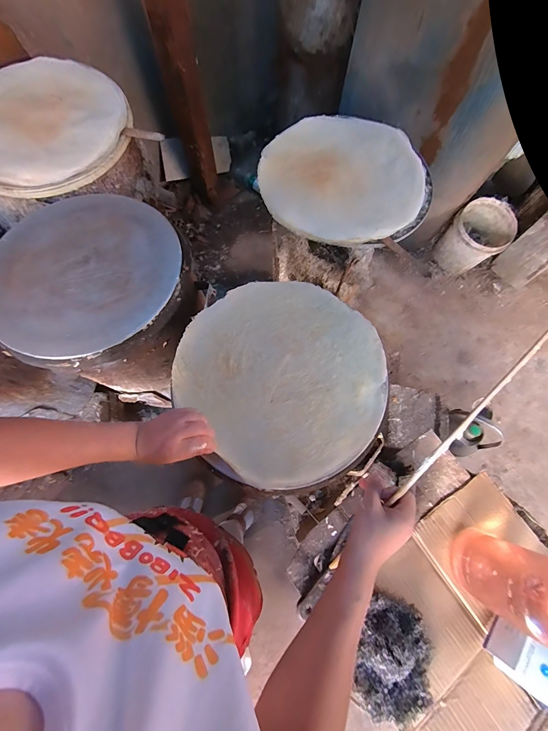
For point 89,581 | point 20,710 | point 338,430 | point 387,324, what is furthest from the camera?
point 387,324

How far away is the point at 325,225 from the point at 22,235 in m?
0.62

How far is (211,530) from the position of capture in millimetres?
651

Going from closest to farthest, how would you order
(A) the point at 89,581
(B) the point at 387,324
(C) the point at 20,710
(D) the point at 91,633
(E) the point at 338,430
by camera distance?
(C) the point at 20,710, (D) the point at 91,633, (A) the point at 89,581, (E) the point at 338,430, (B) the point at 387,324

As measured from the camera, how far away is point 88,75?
0.76 metres

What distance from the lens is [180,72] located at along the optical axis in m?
1.14

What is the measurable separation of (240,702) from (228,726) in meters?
0.02

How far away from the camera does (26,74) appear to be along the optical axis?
2.398 ft

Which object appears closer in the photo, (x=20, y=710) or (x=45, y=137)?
(x=20, y=710)

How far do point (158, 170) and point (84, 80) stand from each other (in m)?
0.75

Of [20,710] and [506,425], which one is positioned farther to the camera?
[506,425]

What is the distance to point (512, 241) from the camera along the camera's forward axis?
146.8cm

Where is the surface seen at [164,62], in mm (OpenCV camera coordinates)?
(-406, -1121, 1102)

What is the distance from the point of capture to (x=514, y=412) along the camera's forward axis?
1.45m

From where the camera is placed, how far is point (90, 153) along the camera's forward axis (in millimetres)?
667

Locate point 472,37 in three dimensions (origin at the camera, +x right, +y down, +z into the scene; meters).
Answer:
(0.597, -0.987, 0.895)

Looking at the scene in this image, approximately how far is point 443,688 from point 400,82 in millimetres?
1704

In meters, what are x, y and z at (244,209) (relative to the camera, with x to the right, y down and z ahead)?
(-0.172, -0.894, 1.708)

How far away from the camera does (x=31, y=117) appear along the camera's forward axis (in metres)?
0.70

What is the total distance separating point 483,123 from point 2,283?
153.7 cm

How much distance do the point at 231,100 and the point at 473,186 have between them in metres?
1.30

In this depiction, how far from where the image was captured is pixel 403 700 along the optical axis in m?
0.45

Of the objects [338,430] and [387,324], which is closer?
[338,430]
